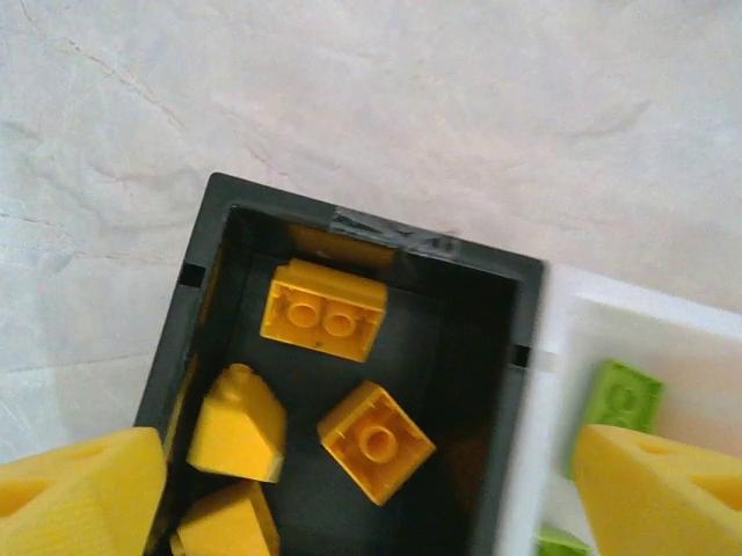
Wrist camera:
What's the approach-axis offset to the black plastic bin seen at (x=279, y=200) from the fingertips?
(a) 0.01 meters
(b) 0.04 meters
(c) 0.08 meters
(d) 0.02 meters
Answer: c
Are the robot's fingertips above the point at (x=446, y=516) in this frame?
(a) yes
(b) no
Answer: a
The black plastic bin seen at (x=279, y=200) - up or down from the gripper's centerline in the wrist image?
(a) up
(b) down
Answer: a
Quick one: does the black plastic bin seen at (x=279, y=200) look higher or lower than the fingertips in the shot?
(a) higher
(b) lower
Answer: a
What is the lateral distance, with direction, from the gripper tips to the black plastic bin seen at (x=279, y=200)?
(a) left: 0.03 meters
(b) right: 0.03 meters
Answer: a
